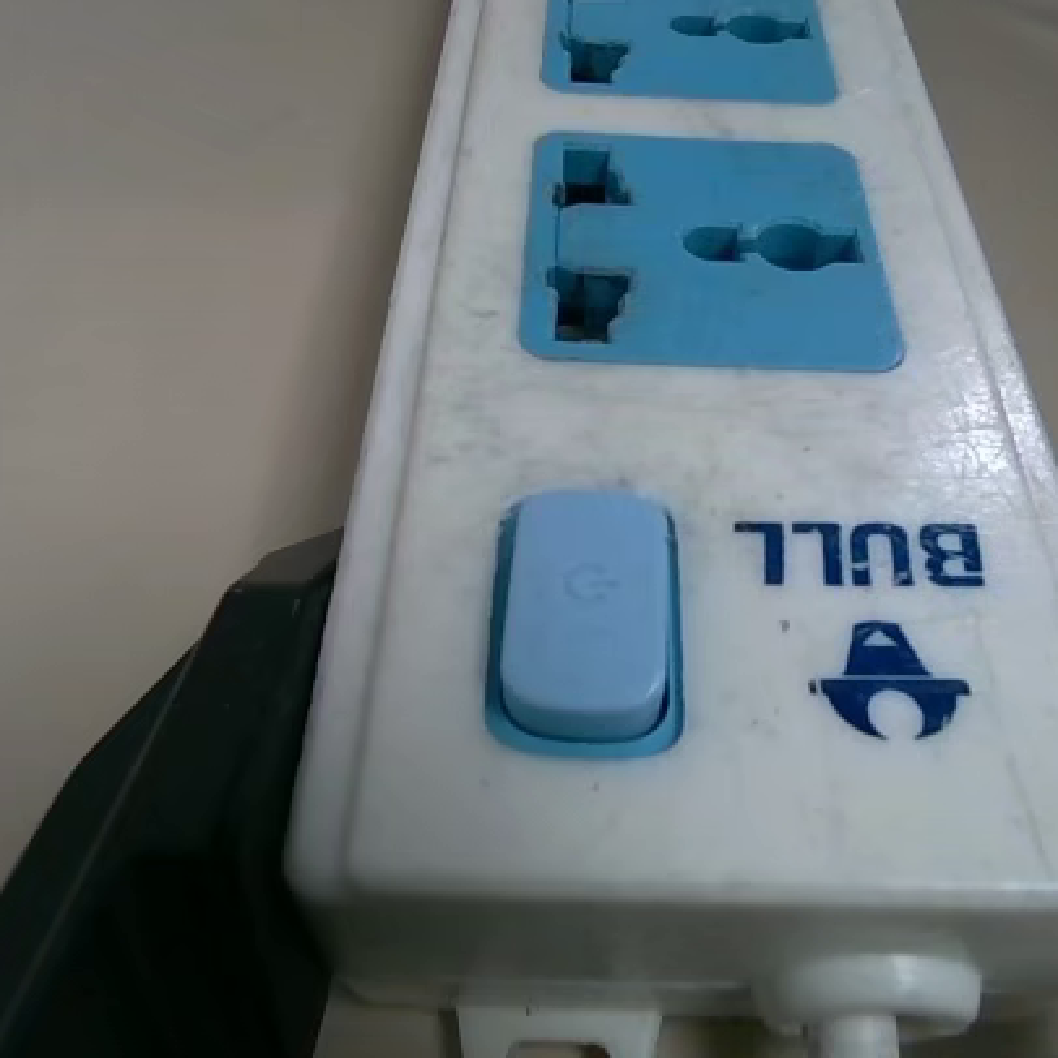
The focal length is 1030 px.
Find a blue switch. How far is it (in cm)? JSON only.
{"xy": [587, 676], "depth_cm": 6.6}
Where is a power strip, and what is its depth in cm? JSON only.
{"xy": [725, 710], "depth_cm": 6.8}
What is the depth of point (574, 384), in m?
0.086
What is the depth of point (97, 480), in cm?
11.2
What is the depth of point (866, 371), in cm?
8.8
